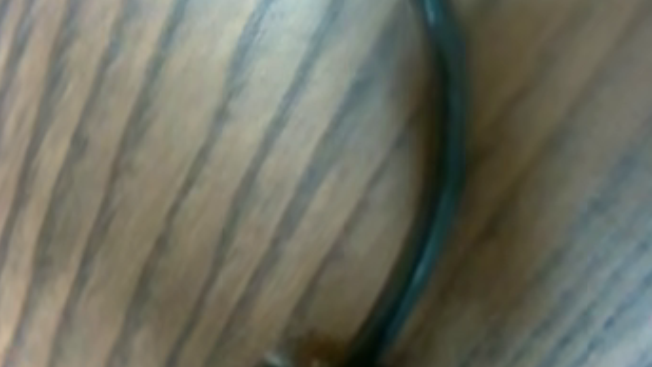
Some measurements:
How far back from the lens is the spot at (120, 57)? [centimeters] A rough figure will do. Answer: 10 cm, roughly.
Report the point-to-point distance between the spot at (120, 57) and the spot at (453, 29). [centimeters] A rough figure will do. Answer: Estimated: 5 cm.
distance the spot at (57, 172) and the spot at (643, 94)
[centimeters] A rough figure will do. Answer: They're about 9 cm apart.
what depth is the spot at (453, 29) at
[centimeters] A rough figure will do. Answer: I'd say 9 cm.
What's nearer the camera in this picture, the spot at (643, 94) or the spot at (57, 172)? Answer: The spot at (643, 94) is in front.
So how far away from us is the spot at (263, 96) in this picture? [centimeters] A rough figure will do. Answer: I'd estimate 9 cm.
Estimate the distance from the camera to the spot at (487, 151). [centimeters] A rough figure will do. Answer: Looks like 9 cm.
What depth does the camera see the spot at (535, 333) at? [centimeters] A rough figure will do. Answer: Approximately 9 cm.
